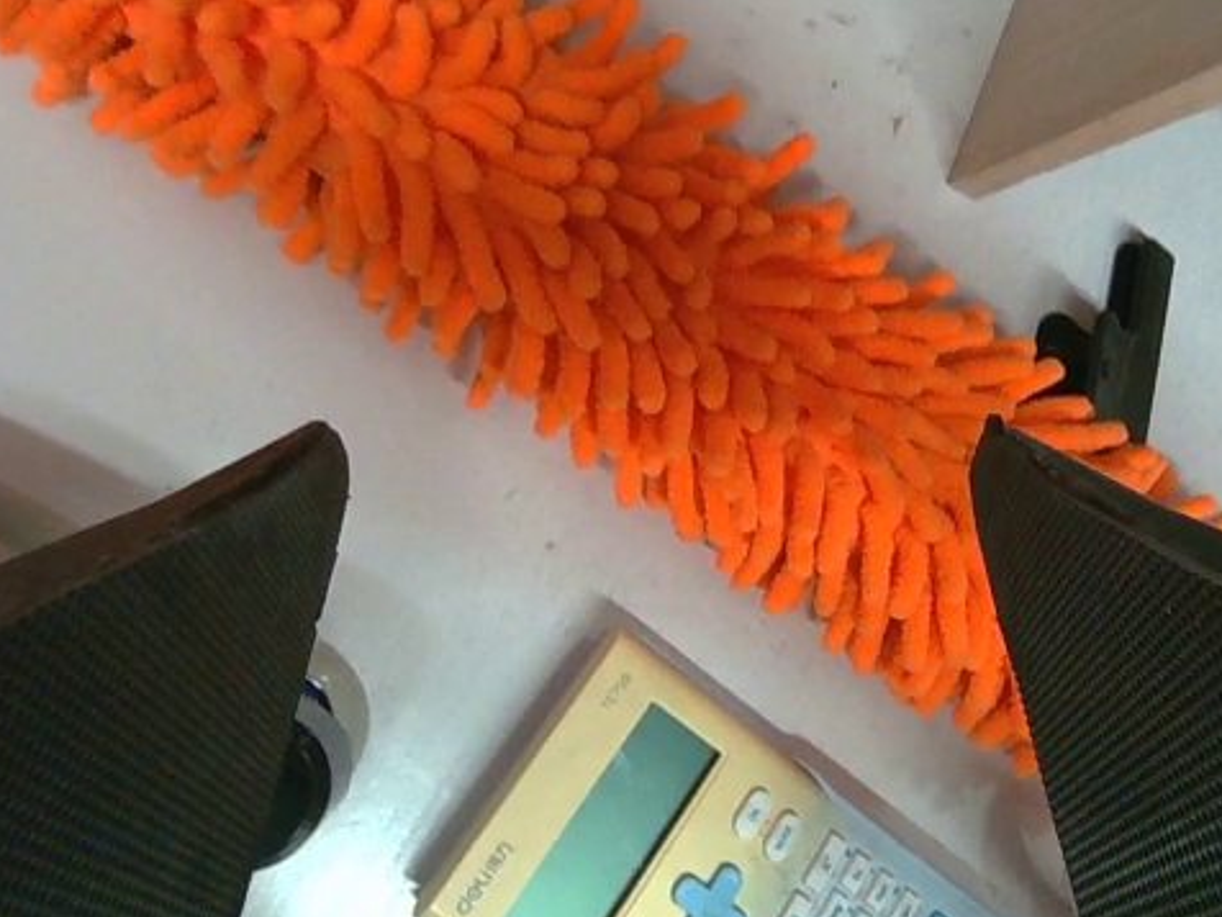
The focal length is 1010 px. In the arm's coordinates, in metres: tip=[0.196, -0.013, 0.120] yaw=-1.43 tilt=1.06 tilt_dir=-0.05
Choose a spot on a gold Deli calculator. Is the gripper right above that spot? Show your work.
Gold Deli calculator: pixel (648, 820)
Going straight down, the gripper lands at: (513, 461)
Offset right in the image ~ 0.031 m
Offset up in the image ~ -0.084 m
Image right, in the arm's axes = (cos(yaw), sin(yaw)) = (cos(-1.43), sin(-1.43)) = (0.140, -0.990)
Image up, in the arm's axes = (-sin(yaw), cos(yaw)) = (0.990, 0.140)
Move = offset right * image right + offset up * image up = 0.031 * (0.140, -0.990) + (-0.084) * (0.990, 0.140) = (-0.079, -0.042) m
New position = tip + move = (0.196, -0.013) + (-0.079, -0.042) = (0.117, -0.055) m
Distance to move = sqrt((-0.079)**2 + (-0.042)**2) = 0.089 m
Lined up (within 0.02 m)? 0.089 >= 0.02, so no
